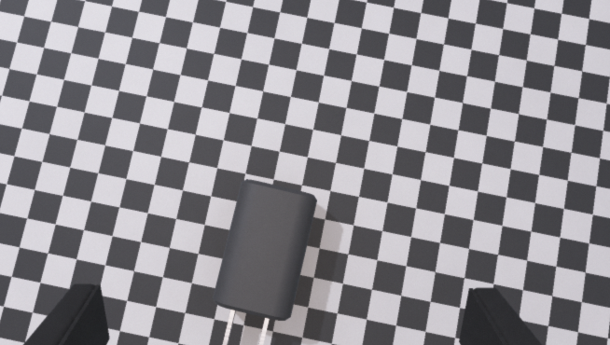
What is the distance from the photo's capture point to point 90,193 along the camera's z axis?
0.595 feet

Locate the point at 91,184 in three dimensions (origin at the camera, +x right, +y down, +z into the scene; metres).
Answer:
(-0.086, 0.005, 0.182)

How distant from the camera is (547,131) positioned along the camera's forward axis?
0.638ft

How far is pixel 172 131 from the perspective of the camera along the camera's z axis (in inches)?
7.33

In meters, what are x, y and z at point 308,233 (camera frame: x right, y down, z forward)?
(0.001, 0.022, 0.168)

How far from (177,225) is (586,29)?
0.617ft

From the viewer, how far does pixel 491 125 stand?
19.4 cm

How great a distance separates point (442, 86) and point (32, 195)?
173 millimetres

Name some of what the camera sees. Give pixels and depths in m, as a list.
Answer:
- plug (264, 254): 0.162 m

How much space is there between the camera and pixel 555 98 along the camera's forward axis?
0.20 metres

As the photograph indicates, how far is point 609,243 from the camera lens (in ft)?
0.62

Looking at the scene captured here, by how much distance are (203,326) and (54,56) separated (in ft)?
0.41

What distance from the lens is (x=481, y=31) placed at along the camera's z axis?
0.20 metres

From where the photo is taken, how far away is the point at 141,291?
0.18 m
